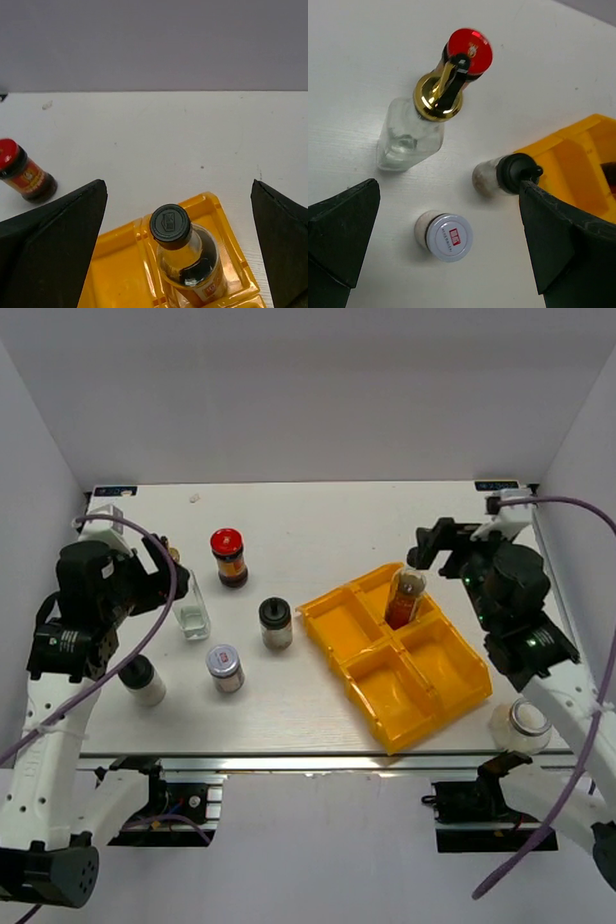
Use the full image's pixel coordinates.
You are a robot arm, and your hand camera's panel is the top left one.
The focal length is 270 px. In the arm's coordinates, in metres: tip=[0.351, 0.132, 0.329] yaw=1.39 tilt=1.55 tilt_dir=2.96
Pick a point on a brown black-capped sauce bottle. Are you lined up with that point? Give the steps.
Brown black-capped sauce bottle: at (183, 257)
Spot straight below the gripper: (208, 265)
Gap right in the picture ≈ -0.018 m
Gap up in the picture ≈ 0.000 m
Picture right, in the arm's axes = (cos(yaw), sin(yaw)) = (cos(1.39), sin(1.39)) = (0.180, 0.984)
Picture up, in the arm's axes = (-sin(yaw), cos(yaw)) = (-0.984, 0.180)
Move = gap right · picture right + gap up · picture up = -0.018 · (0.180, 0.984) + 0.000 · (-0.984, 0.180) = (-0.003, -0.018) m
Goal = tip + move = (0.351, 0.132) + (-0.003, -0.018) = (0.348, 0.114) m
Distance to move = √((-0.003)² + (-0.018)²) = 0.018 m
Lined up (within 0.02 m)? 0.018 < 0.02, so yes
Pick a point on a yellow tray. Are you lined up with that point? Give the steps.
Yellow tray: at (116, 264)
Spot straight below the gripper: (208, 265)
Gap right in the picture ≈ -0.167 m
Gap up in the picture ≈ 0.055 m
Picture right, in the arm's axes = (cos(yaw), sin(yaw)) = (cos(1.39), sin(1.39)) = (0.180, 0.984)
Picture up, in the arm's axes = (-sin(yaw), cos(yaw)) = (-0.984, 0.180)
Move = gap right · picture right + gap up · picture up = -0.167 · (0.180, 0.984) + 0.055 · (-0.984, 0.180) = (-0.084, -0.154) m
Goal = tip + move = (0.351, 0.132) + (-0.084, -0.154) = (0.267, -0.022) m
Distance to move = √((-0.084)² + (-0.154)²) = 0.175 m
Lined up (within 0.02 m)? 0.175 ≥ 0.02, so no
